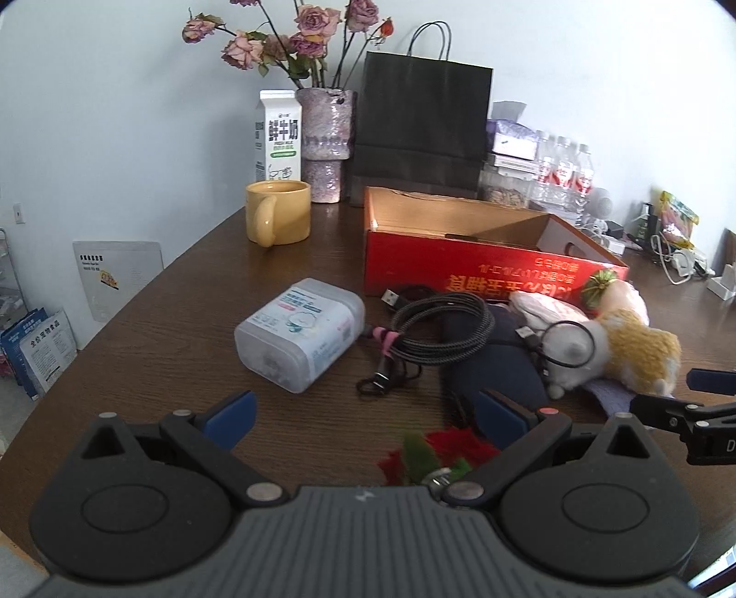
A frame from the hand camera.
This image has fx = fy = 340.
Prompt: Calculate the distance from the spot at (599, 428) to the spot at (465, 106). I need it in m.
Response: 0.652m.

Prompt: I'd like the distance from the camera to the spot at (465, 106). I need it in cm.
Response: 55.9cm.

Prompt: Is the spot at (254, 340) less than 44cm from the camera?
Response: Yes.

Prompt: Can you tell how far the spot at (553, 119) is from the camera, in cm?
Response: 63.7cm.

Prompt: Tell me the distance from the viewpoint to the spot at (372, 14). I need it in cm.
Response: 42.4cm.

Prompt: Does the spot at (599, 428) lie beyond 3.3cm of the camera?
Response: Yes.

